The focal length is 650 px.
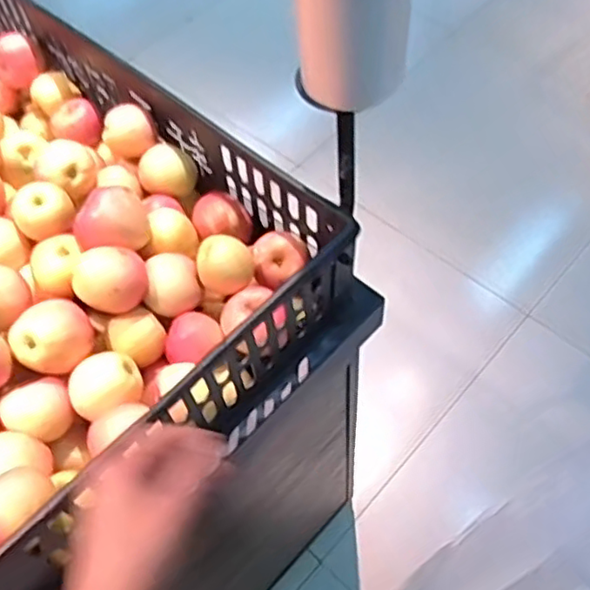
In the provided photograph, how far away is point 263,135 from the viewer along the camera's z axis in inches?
80.75

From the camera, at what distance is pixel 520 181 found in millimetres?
1917

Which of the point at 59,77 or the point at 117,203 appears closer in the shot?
the point at 117,203

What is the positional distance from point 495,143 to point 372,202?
40.8 cm

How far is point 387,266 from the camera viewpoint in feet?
5.560

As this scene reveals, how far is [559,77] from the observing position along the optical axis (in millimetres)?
1836

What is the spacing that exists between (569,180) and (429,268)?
0.544 m

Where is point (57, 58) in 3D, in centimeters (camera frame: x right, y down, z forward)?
(-31.3, -31.2, 86.5)

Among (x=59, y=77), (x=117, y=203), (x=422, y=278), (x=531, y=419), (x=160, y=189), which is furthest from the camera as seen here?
(x=422, y=278)

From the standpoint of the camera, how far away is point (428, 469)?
1443mm

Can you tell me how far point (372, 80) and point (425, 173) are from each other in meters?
1.495

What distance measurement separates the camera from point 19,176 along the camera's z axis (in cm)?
76.7

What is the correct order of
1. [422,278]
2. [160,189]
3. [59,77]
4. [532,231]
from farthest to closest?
[532,231] → [422,278] → [59,77] → [160,189]

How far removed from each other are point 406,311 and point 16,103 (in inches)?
43.20

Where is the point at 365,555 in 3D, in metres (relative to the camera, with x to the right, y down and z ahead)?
(0.146, 0.537, 1.330)

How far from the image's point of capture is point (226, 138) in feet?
2.249

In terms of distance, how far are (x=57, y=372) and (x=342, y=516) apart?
0.889 meters

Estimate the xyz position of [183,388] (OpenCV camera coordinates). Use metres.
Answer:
(-0.096, 0.080, 0.558)

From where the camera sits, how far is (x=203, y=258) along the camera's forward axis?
655 mm

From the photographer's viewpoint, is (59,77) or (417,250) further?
(417,250)

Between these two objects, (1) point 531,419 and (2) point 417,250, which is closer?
(1) point 531,419

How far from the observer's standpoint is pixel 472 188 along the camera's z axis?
197.2 centimetres

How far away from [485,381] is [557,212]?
2.182 feet
